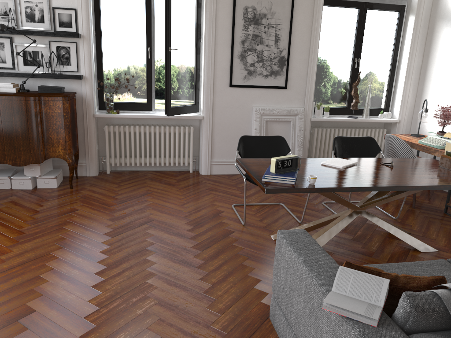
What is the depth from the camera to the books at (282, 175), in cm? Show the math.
Edges: (266, 170), (296, 176)
Physical size across the line of sight: about 25.8 cm
Size in the image = sqrt((296 - 266)^2 + (176 - 170)^2) = 31 px
Focal length: about 390 px
Depth = focal length * physical size / size in the image = 390 * 25.8 / 31 = 324.6 cm
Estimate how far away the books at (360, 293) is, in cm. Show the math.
Edges: (332, 284), (385, 302)
Physical size across the line of sight: about 24.4 cm
Size in the image = sqrt((385 - 332)^2 + (302 - 284)^2) = 56 px
Depth = focal length * physical size / size in the image = 390 * 24.4 / 56 = 169.9 cm
